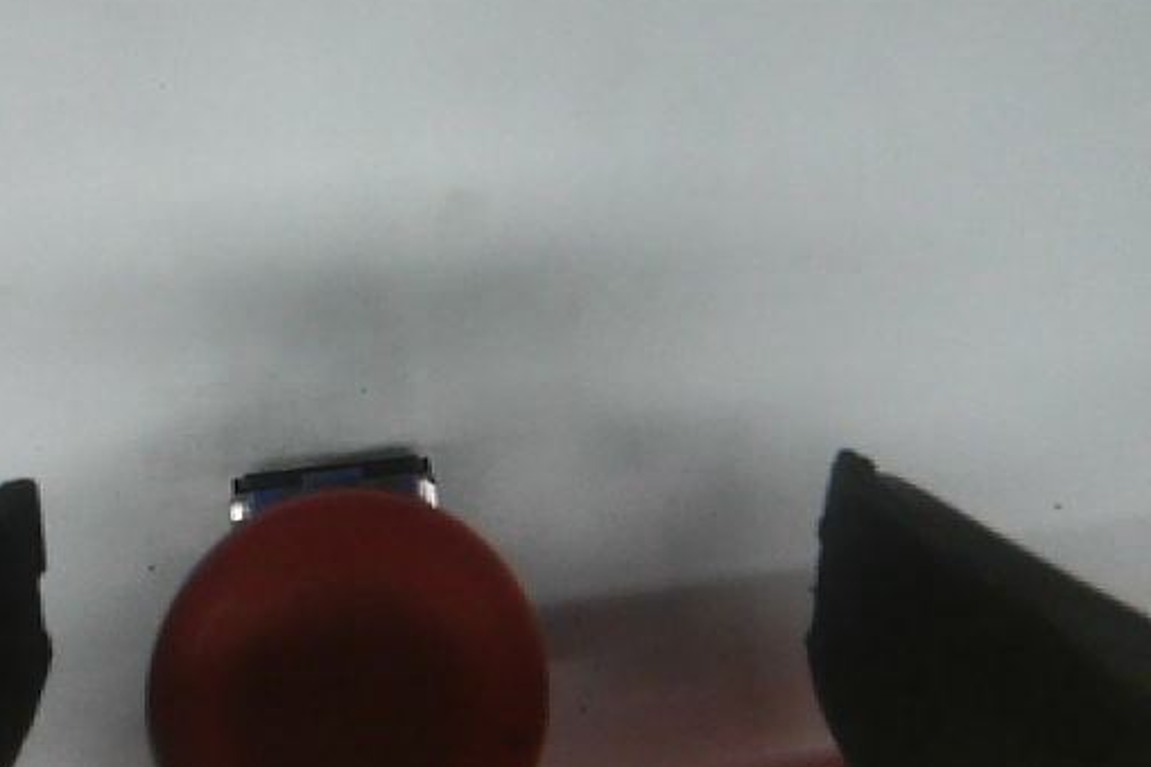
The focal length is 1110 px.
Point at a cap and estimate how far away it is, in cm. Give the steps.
Position in the image: (349, 688)
Endpoints: (148, 671), (548, 671)
Size in the image = 548 − 148 = 400 px
Physical size ≈ 4.2 cm
Distance = focal length × physical size ÷ size in the image = 1110 × 4.2 ÷ 400 = 11.7 cm
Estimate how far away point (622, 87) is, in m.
0.198
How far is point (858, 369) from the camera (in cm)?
19.6
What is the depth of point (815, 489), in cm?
19.3
